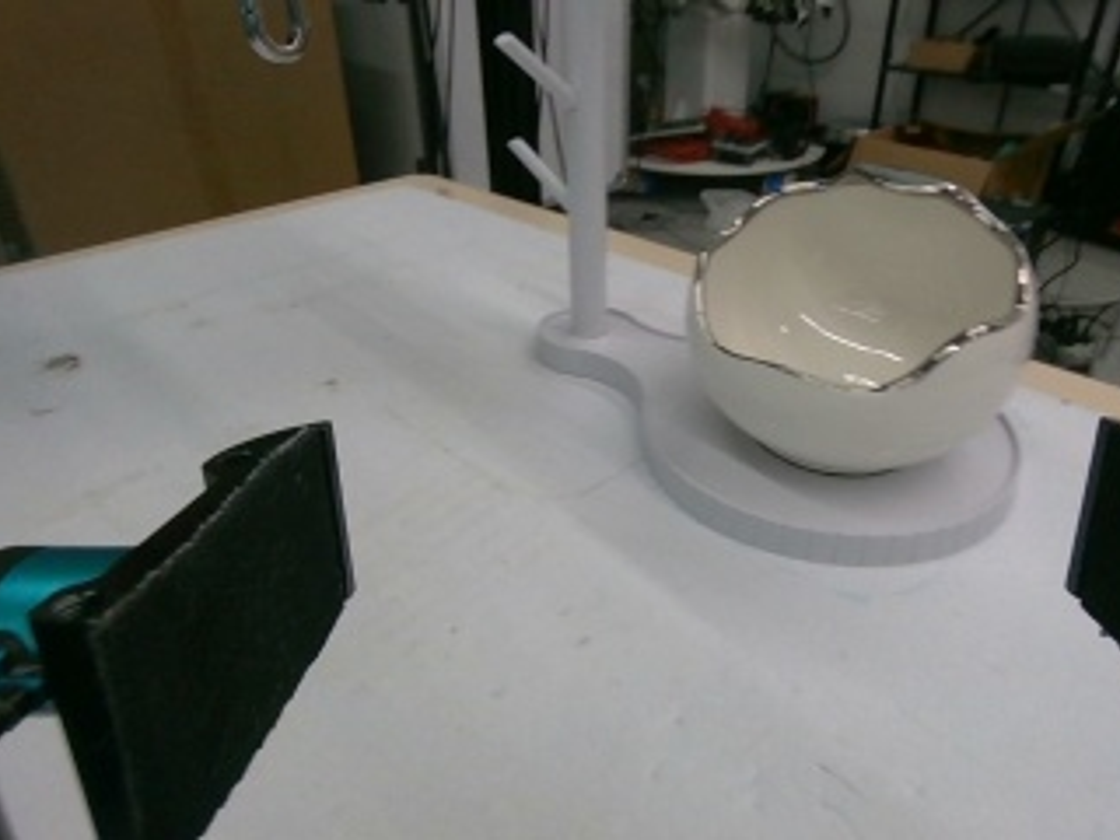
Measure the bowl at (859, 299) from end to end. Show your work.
True size ≈ 12.2 cm
Edge pixels: (691, 322), (1034, 322)
Size in the image = 1034 - 691 = 343 px
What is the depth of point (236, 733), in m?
0.07
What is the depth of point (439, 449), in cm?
35.2
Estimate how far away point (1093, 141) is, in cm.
229.7
